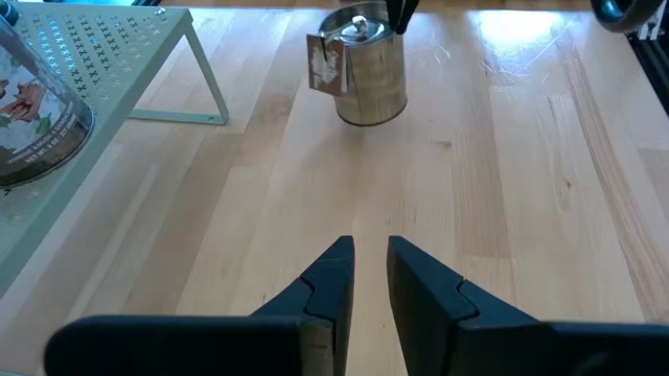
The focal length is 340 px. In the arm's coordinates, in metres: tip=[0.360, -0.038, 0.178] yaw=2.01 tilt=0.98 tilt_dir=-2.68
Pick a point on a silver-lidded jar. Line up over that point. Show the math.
Silver-lidded jar: pixel (372, 102)
Going straight down, the gripper lands at: (361, 358)
Gap right in the picture ≈ 0.019 m
Gap up in the picture ≈ 0.222 m
Picture right, in the arm's axes = (cos(yaw), sin(yaw)) = (cos(2.01), sin(2.01)) = (-0.425, 0.905)
Picture up, in the arm's axes = (-sin(yaw), cos(yaw)) = (-0.905, -0.425)
Move = gap right * picture right + gap up * picture up = 0.019 * (-0.425, 0.905) + 0.222 * (-0.905, -0.425) = (-0.209, -0.077) m
New position = tip + move = (0.360, -0.038) + (-0.209, -0.077) = (0.151, -0.115) m
Length of the move = sqrt((-0.209)^2 + (-0.077)^2) = 0.223 m
Lined up before the move (within 0.02 m)? 0.223 >= 0.02, so no
